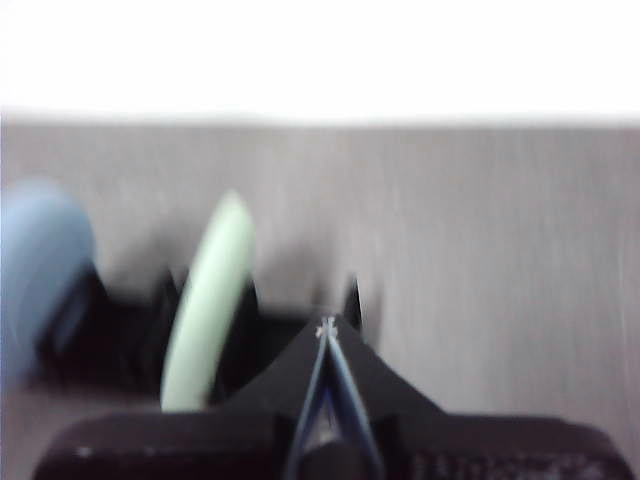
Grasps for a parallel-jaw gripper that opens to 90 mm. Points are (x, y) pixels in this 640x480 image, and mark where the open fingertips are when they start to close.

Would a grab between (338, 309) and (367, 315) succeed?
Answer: Yes

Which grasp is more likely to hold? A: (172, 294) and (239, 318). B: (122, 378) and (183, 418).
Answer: A

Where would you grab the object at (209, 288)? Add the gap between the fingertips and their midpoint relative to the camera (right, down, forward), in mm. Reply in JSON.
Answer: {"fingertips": [[199, 247], [261, 273]], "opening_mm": 64, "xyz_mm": [-80, 17, 368]}

